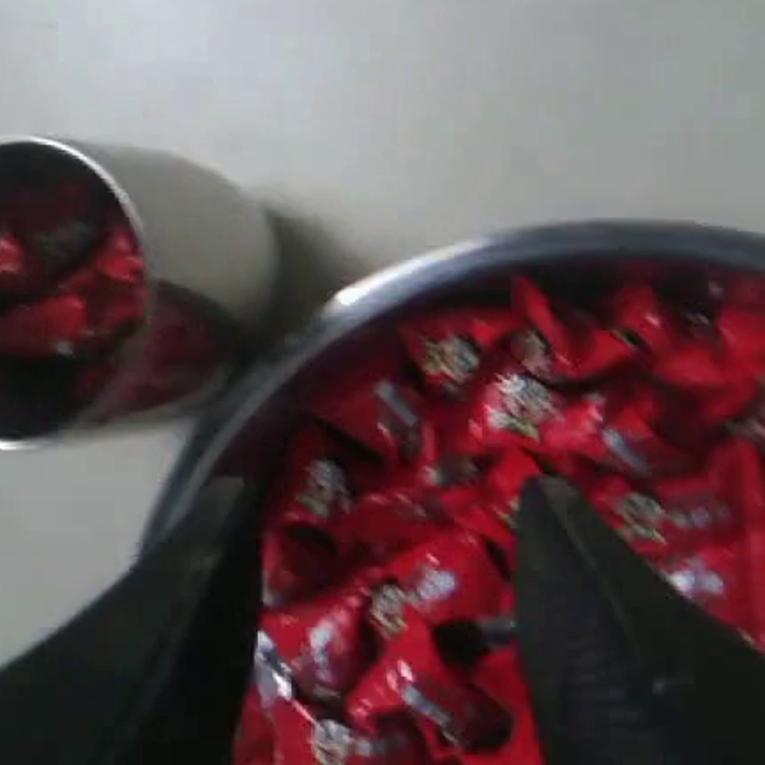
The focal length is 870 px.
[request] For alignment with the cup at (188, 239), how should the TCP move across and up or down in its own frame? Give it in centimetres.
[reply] left 4.2 centimetres and up 2.1 centimetres
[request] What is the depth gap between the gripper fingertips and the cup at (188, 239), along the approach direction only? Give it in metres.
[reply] approximately 0.075 metres
